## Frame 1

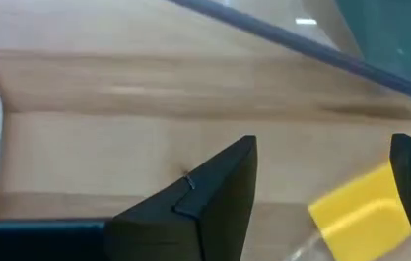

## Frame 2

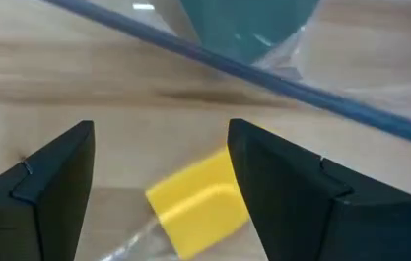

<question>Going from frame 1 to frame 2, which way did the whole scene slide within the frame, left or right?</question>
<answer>left</answer>
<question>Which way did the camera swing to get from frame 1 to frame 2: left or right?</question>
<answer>right</answer>
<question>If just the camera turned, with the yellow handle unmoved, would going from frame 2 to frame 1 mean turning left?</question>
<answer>yes</answer>
